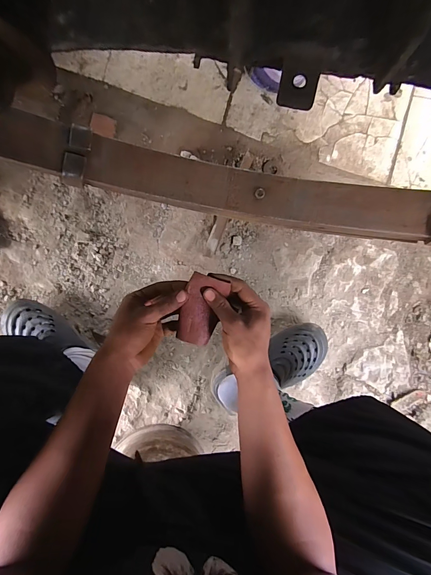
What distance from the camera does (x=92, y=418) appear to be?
14.10 inches

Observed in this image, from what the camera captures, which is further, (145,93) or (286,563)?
(145,93)

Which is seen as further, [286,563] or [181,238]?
[181,238]

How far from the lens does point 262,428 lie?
0.395 meters

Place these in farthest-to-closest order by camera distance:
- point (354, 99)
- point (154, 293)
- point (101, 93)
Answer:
point (354, 99)
point (101, 93)
point (154, 293)

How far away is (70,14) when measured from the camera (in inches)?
6.42

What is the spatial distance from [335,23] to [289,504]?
1.392ft

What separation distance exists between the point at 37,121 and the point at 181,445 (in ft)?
1.927

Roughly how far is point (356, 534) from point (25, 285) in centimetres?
71.3

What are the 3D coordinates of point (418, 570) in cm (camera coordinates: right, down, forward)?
(22.9, 31.9, 34.9)

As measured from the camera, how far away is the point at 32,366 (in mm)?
488

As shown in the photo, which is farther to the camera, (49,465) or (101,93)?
(101,93)

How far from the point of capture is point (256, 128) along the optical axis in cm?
72.5

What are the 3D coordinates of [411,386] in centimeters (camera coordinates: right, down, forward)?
(46.8, 23.9, 76.7)

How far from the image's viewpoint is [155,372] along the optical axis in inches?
26.99

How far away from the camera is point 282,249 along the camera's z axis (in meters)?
0.710

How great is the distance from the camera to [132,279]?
0.676 meters

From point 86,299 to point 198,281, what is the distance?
34.9cm

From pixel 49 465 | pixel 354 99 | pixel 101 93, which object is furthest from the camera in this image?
pixel 354 99

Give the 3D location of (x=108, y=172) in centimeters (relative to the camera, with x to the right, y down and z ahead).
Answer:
(-14.2, -15.2, 42.5)

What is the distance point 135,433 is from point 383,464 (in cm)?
48.1

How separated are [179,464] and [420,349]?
654mm

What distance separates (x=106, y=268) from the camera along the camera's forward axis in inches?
26.30
